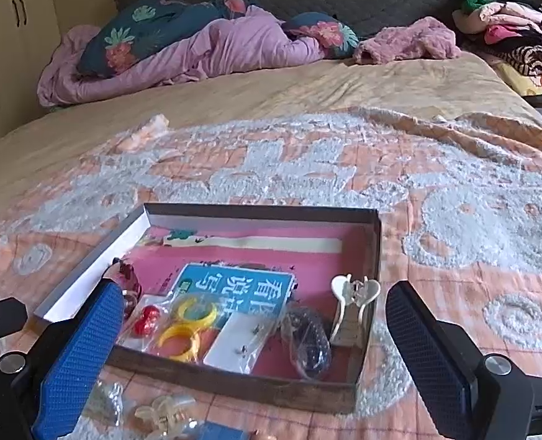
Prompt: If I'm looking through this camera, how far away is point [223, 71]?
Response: I'd say 148.1 cm.

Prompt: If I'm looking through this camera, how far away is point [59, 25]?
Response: I'd say 241.6 cm.

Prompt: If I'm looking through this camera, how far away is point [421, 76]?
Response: I'd say 107.0 cm.

